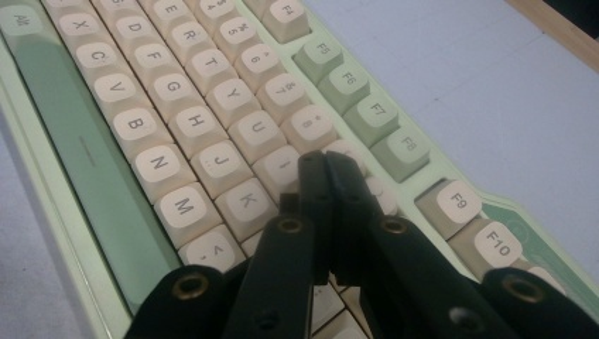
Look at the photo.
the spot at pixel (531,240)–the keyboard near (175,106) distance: 15 cm.
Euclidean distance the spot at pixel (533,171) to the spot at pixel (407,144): 11 cm.
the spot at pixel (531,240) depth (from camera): 12 cm.
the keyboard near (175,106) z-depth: 12 cm.
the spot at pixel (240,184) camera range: 11 cm.
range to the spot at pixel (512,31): 25 cm.
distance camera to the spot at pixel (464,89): 20 cm.
